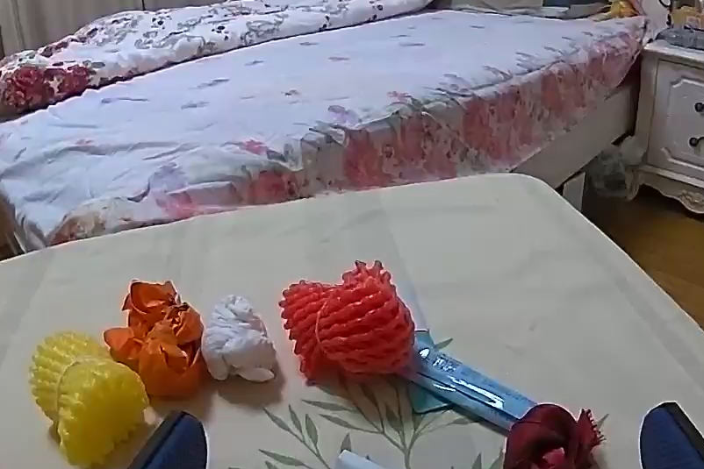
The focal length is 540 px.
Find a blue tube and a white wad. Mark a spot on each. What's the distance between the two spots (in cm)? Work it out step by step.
Blue tube: at (477, 388), depth ~ 24.7 cm
White wad: at (240, 340), depth ~ 25.0 cm
Difference in the image plane ~ 11.6 cm
Depth difference = 25.0 - 24.7 = 0.3 cm
Distance = sqrt(difference in the image plane**2 + depth difference**2) = sqrt(11.6**2 + 0.3**2) = 11.6 cm
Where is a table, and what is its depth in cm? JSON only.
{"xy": [547, 248], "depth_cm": 36.7}
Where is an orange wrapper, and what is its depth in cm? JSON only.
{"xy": [161, 336], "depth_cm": 24.7}
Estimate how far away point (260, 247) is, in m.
0.381
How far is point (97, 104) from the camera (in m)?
0.886
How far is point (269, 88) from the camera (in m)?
0.840
